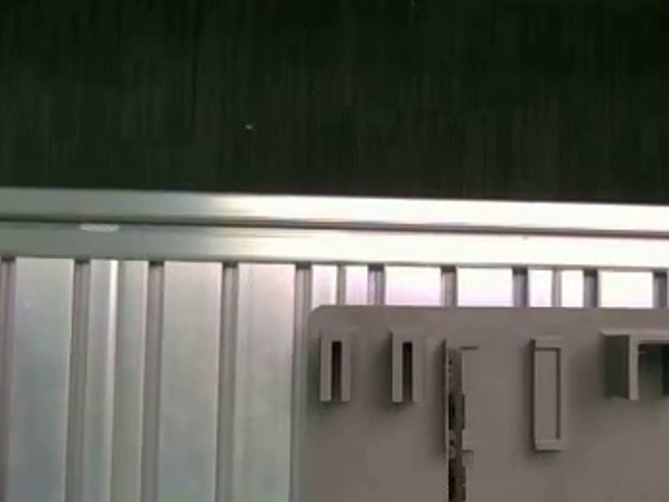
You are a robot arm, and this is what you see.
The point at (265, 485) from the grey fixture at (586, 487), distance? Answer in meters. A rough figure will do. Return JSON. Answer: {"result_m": 0.17}
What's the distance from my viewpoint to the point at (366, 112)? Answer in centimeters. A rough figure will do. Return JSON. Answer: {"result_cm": 124}
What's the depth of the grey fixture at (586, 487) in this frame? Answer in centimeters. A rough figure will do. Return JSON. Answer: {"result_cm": 39}
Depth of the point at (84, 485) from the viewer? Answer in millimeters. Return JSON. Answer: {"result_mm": 411}
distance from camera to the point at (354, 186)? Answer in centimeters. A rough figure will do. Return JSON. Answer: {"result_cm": 122}
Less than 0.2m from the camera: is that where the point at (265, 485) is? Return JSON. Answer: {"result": false}
